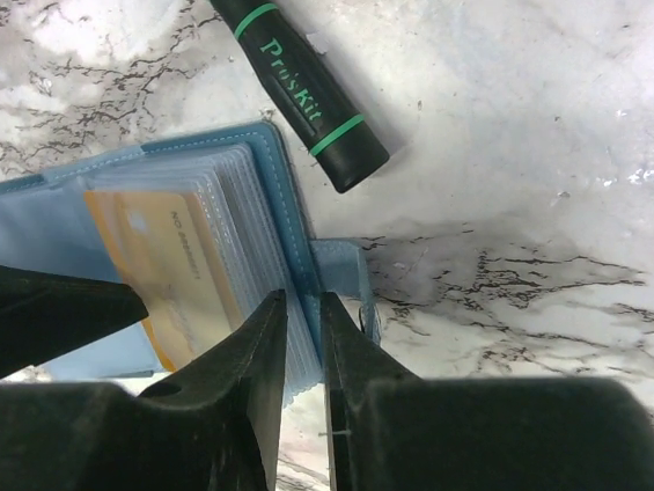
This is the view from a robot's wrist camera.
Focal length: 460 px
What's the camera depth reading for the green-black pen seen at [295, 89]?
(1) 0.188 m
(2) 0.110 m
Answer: 2
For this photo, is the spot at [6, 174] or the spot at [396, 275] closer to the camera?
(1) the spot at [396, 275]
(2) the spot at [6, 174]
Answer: 1
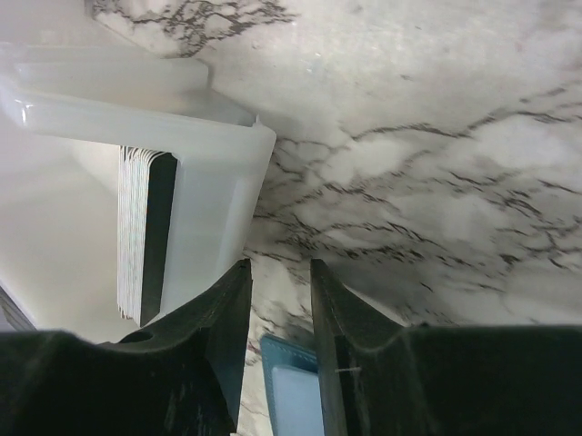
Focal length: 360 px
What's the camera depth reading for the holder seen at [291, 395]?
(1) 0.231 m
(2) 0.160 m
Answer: 2
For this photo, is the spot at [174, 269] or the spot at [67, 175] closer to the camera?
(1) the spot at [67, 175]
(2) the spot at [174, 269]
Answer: 2
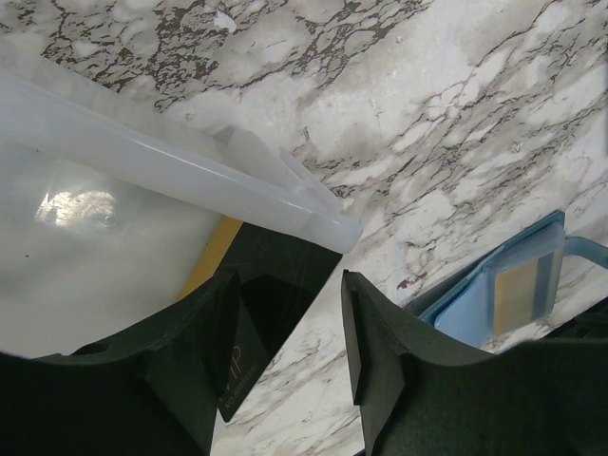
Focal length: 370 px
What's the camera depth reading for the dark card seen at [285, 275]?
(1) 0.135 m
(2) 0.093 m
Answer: 1
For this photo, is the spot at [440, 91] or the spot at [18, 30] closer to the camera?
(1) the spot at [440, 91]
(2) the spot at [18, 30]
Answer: 2
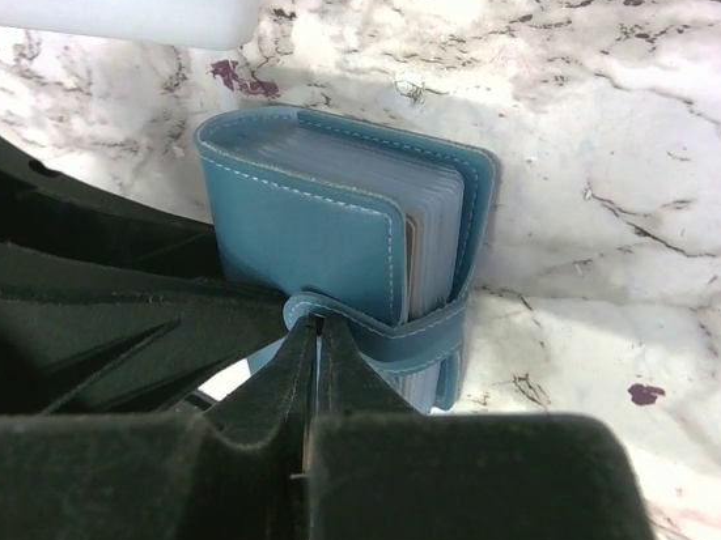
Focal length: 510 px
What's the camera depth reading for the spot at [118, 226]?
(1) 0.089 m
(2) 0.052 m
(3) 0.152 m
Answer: 3
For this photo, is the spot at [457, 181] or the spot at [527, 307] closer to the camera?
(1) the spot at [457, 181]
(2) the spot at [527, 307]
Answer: 1
